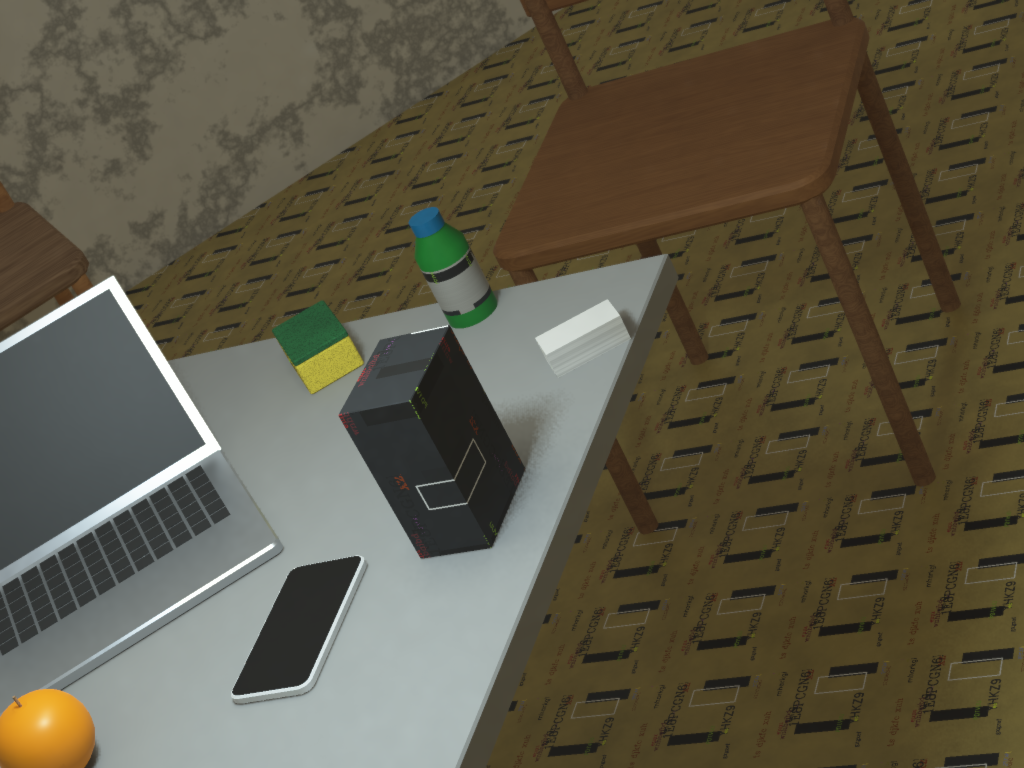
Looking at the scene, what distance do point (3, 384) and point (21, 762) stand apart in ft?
1.498

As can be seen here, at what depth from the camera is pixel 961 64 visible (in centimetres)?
343.5

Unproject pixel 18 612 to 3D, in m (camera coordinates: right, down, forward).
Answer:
(-0.430, 0.199, 1.790)

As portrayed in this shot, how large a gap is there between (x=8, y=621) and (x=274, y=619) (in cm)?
30.1

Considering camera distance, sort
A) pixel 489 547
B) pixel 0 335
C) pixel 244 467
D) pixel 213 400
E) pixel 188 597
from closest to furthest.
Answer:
pixel 489 547, pixel 188 597, pixel 244 467, pixel 213 400, pixel 0 335

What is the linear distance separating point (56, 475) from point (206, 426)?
142 mm

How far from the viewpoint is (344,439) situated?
1823mm

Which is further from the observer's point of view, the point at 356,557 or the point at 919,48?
the point at 919,48

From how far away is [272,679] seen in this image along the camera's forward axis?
155.1 cm

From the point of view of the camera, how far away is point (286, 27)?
4151 millimetres

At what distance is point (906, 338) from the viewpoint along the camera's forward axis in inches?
111.90

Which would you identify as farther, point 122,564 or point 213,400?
point 213,400

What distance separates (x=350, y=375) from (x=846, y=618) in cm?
79.3

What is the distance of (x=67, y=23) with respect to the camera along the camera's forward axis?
3.950m

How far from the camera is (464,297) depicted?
1.881 m

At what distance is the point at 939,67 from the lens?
136.19 inches

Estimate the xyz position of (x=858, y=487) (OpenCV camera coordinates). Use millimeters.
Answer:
(441, 132, 2614)
